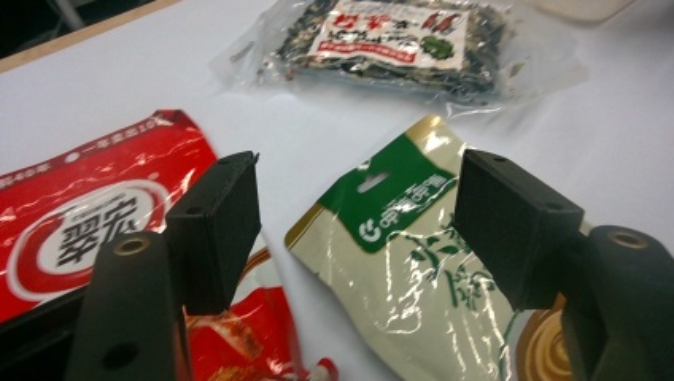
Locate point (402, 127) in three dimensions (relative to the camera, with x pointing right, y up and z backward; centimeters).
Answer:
(4.5, 4.3, -23.7)

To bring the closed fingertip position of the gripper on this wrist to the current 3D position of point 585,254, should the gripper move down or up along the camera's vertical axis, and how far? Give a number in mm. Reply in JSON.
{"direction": "down", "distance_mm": 17}

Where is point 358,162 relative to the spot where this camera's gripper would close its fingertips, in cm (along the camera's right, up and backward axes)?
(0.9, 1.3, -11.1)

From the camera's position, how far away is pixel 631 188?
200mm

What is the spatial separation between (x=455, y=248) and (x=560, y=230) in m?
0.10

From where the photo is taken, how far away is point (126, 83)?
283 mm

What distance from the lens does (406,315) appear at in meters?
0.16

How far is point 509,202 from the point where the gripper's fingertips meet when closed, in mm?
45

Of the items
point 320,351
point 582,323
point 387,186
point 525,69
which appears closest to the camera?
point 582,323

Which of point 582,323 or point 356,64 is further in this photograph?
point 356,64

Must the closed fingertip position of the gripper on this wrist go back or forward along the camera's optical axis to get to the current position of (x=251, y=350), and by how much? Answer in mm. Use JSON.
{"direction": "forward", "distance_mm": 31}

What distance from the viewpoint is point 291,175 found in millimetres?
214

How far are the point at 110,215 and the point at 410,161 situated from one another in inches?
6.91

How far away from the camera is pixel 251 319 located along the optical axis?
14.7 cm

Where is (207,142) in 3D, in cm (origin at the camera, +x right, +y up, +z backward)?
(-8.5, 3.2, -22.7)

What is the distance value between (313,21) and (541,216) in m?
0.28

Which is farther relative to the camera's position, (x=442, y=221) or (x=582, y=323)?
(x=442, y=221)

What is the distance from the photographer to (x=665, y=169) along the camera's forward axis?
0.21m

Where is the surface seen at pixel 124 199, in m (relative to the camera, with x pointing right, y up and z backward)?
(-0.123, -0.005, -0.200)

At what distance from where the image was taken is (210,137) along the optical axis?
23.9 centimetres

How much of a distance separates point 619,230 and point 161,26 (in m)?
0.40

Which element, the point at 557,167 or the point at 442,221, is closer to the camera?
the point at 442,221

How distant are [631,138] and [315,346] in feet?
0.78

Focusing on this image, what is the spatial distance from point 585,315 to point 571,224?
0.061ft

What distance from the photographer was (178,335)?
5.6 centimetres

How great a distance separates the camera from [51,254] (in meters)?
0.18

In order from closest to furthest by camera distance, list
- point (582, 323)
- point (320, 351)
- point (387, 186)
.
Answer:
point (582, 323)
point (320, 351)
point (387, 186)
